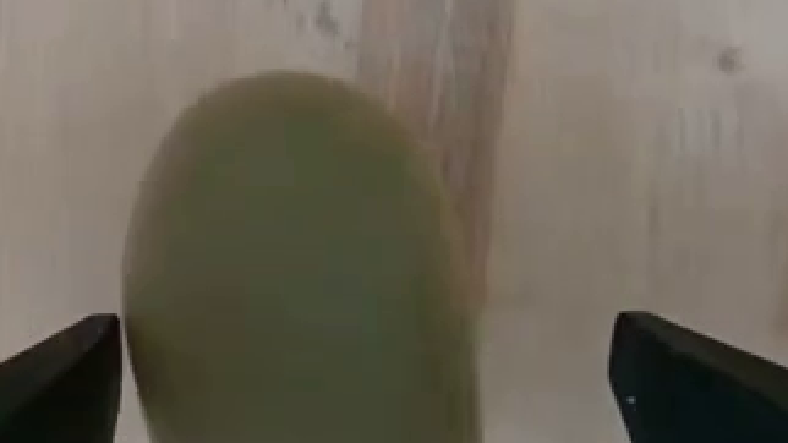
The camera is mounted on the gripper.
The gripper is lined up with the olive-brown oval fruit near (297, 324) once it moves 0.4in to the left and 0.3in up.
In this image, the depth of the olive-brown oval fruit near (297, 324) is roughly 3.9in.
